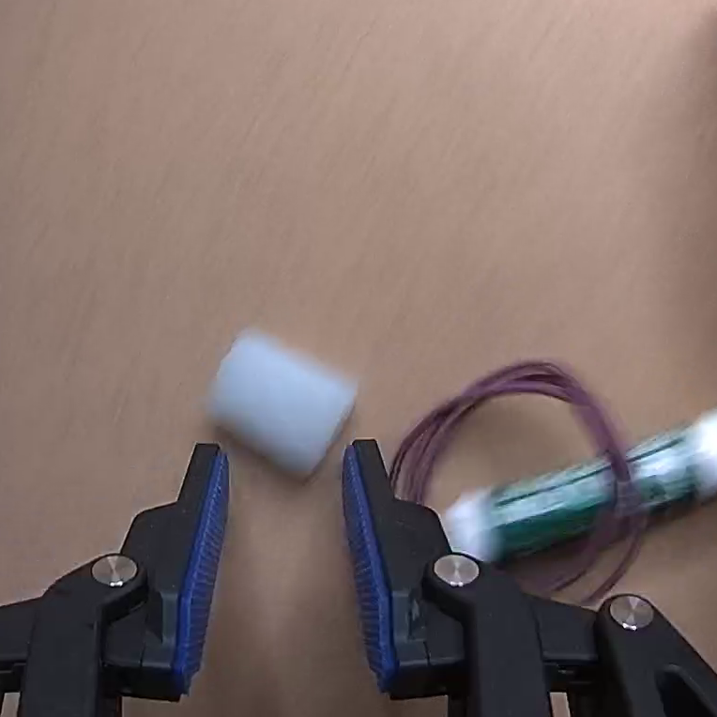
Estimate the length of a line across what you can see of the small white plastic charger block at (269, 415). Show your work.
Real size ~ 2.5 cm
Opposite edges: (251, 448), (303, 355)
Size in pixels = sqrt((303 - 251)**2 + (448 - 355)**2) = 107 px
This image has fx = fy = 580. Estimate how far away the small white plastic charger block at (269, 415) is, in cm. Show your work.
Distance = focal length * real size / size in pixels = 580 * 2.5 / 107 = 13.6 cm
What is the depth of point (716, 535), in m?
0.096
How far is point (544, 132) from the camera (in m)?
0.123
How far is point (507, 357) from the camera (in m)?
0.120
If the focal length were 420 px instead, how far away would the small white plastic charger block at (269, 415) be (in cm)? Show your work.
Distance = focal length * real size / size in pixels = 420 * 2.5 / 107 = 9.8 cm
